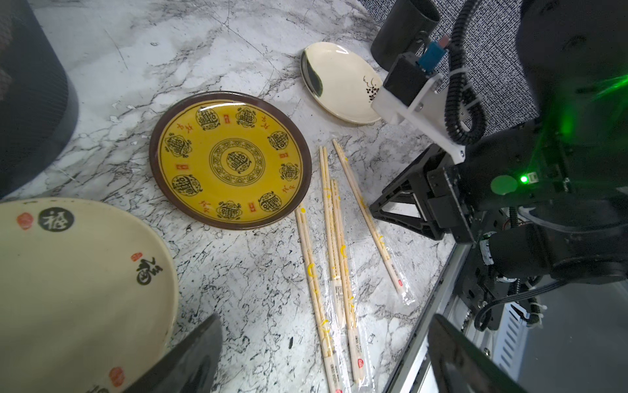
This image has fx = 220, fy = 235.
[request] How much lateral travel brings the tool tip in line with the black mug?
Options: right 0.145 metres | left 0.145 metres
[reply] right 0.145 metres
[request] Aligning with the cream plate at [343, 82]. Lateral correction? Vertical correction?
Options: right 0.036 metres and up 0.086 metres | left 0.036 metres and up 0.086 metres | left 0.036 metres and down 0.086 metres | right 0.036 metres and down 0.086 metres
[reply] right 0.036 metres and up 0.086 metres
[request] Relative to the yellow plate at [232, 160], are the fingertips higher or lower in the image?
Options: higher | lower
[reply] lower
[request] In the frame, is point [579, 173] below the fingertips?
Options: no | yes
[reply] no
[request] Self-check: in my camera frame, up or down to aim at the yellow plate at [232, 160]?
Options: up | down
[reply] up
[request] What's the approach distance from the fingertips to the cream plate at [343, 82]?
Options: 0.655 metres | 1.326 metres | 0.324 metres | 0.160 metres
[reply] 0.324 metres
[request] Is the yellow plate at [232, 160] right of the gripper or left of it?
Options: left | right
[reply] left
